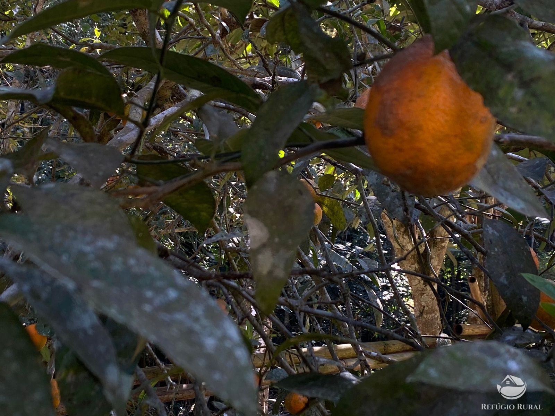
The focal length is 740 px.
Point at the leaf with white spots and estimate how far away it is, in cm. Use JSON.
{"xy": [276, 231], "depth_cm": 43.0}
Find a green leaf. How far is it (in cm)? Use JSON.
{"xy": [188, 73], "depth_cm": 50.6}
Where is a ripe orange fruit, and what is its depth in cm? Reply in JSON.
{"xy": [426, 122], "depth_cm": 42.3}
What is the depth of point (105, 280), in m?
0.33
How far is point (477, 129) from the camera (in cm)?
43.1
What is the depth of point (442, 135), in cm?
42.5
